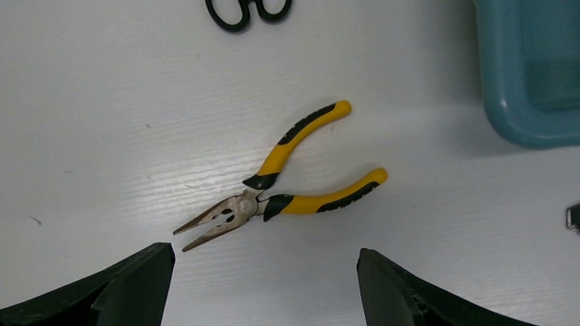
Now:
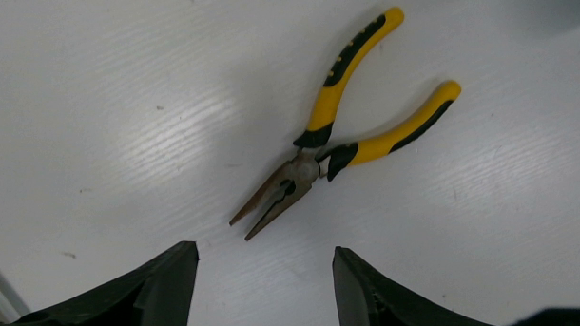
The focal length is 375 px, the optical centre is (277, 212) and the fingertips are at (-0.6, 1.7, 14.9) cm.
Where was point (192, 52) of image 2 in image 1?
[187, 91]
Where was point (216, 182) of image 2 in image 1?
[174, 196]
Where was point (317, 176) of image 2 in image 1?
[254, 213]
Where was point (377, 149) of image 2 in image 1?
[308, 205]
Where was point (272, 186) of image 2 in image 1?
[215, 211]
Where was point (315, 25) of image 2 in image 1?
[284, 98]
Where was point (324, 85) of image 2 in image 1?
[278, 143]
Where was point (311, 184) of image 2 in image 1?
[248, 219]
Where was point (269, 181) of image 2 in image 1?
[215, 206]
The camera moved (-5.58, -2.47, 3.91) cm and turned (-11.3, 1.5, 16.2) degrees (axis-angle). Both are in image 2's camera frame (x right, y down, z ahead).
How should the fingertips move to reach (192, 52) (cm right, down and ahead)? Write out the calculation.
In image 1: (187, 91)
Lens distortion: small
Without the rotation = (187, 91) rotated by (11.3, -1.5, -16.2) degrees = (125, 38)
Disparity in x = 125 - 192 = -67 px
Pixels from centre = 125 - 277 = -152 px
Depth = (focal length × move right - pixels from centre × move ahead) / disparity = (375 × (-5.58) - (-152) × 3.91) / (-67) = (-2092.5 - (-594.32)) / (-67) = -1498.18 / (-67) = 22.4 cm
Right of the camera = (x - centre x) × depth / focal length = (192 - 277) × 22.4 / 375 = -5.1 cm
Down from the camera = (y - centre y) × depth / focal length = (52 - 212) × 22.4 / 375 = -9.6 cm
Offset = (right, down, depth) - fingertips = (-5.1, -9.6, 22.4) - (-0.6, 1.7, 14.9) = (-4.5, -11.3, 7.5) cm
Between the fingers? no
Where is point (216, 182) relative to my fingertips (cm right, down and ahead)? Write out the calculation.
In image 1: (174, 196)
Lens distortion: small
Without the rotation = (174, 196) rotated by (11.3, -1.5, -16.2) degrees = (150, 153)
Disparity in x = 150 - 216 = -66 px
Pixels from centre = 150 - 277 = -127 px
Depth = (focal length × move right - pixels from centre × move ahead) / disparity = (375 × (-5.58) - (-127) × 3.91) / (-66) = (-2092.5 - (-496.57)) / (-66) = -1595.93 / (-66) = 24.2 cm
Right of the camera = (x - centre x) × depth / focal length = (216 - 277) × 24.2 / 375 = -3.9 cm
Down from the camera = (y - centre y) × depth / focal length = (182 - 212) × 24.2 / 375 = -1.9 cm
Offset = (right, down, depth) - fingertips = (-3.9, -1.9, 24.2) - (-0.6, 1.7, 14.9) = (-3.3, -3.6, 9.3) cm
Between the fingers? no
